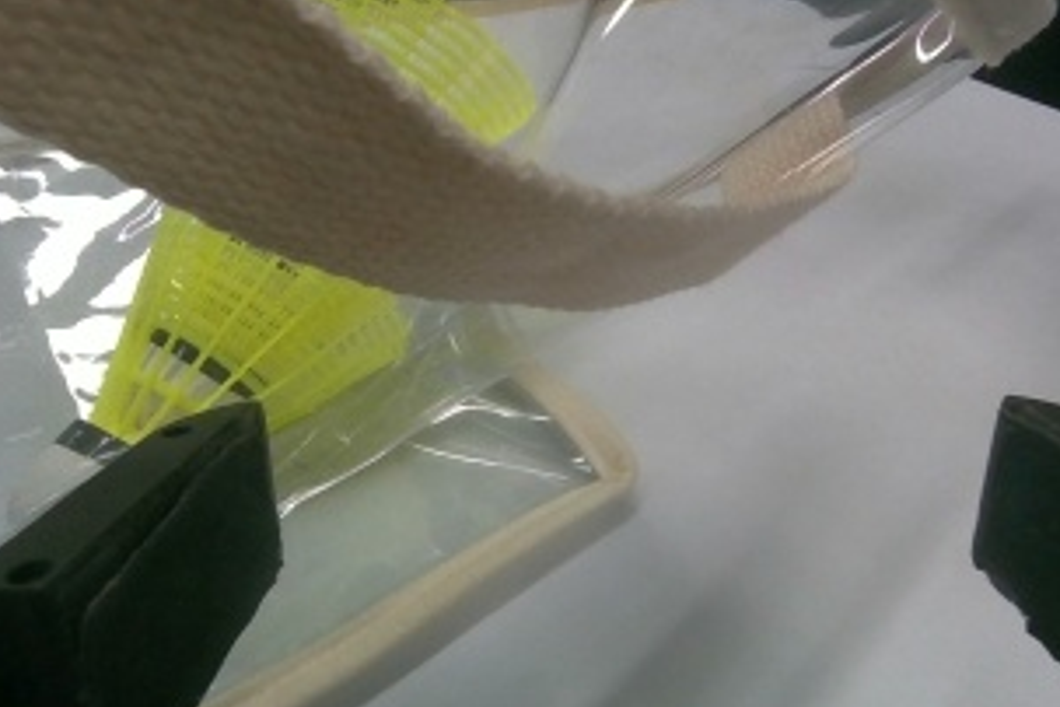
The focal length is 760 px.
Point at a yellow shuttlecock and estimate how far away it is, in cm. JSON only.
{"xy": [264, 330], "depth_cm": 15.2}
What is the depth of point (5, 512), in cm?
16.1
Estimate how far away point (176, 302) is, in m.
0.148
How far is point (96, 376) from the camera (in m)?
0.195
